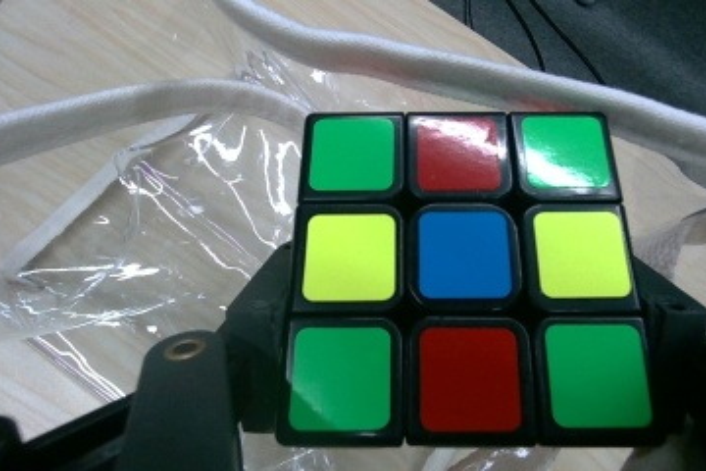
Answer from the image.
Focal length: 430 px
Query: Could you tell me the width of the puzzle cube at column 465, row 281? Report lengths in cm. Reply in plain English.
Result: It measures about 5.5 cm.
